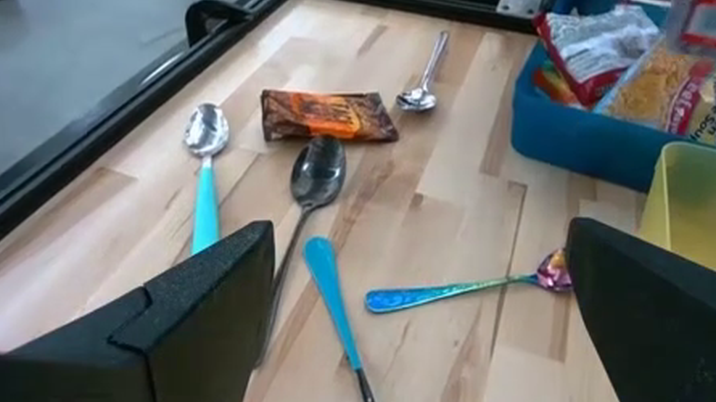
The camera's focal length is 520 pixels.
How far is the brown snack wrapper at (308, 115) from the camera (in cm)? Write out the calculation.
Real size ≈ 12.3 cm
Opposite edges: (263, 115), (388, 115)
Size in the image = 388 − 263 = 125 px
Distance from the camera = focal length × real size ÷ size in the image = 520 × 12.3 ÷ 125 = 51.2 cm
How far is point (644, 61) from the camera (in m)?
0.428
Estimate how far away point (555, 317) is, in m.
0.347
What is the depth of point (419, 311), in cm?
34.8
